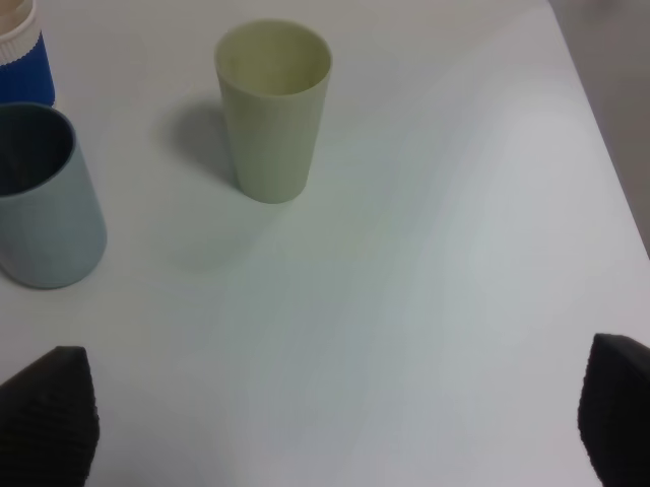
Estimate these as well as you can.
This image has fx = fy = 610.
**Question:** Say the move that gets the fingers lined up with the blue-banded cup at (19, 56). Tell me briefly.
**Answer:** 207 millimeters left and 34 millimeters up, roughly.

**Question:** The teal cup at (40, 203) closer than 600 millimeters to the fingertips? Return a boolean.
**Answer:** true

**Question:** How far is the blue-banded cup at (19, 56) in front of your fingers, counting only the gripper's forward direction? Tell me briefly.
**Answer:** About 335 millimeters along the axis.

